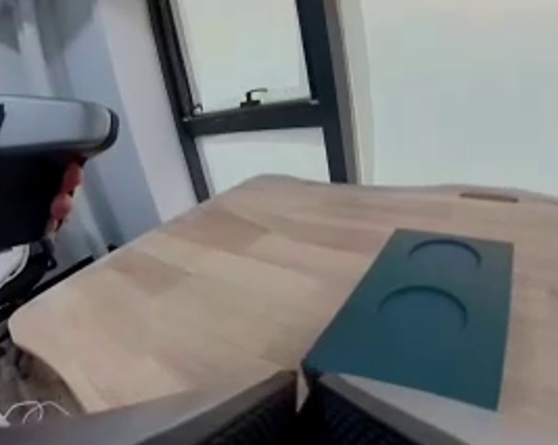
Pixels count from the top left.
Input: depth of the point at (x=404, y=88)
1. 22.9 cm 2. 46.1 cm 3. 92.6 cm
Output: 3. 92.6 cm
Input: Pick the farther one: the point at (x=544, y=406) or the point at (x=57, y=36).
1. the point at (x=544, y=406) 2. the point at (x=57, y=36)
Output: 2. the point at (x=57, y=36)
Input: Quick one: depth of the point at (x=63, y=335)?
1. 62.1 cm 2. 88.0 cm 3. 43.8 cm
Output: 3. 43.8 cm
Input: the depth at the point at (x=212, y=51)?
1. 245.9 cm 2. 133.1 cm
Output: 2. 133.1 cm
Input: I want to know how far the point at (x=368, y=239) is from the point at (x=253, y=297).
1. 48.1 cm 2. 22.3 cm
Output: 2. 22.3 cm
Input: Which is further off, the point at (x=253, y=297) or the point at (x=368, y=239)?
1. the point at (x=253, y=297) 2. the point at (x=368, y=239)
Output: 2. the point at (x=368, y=239)
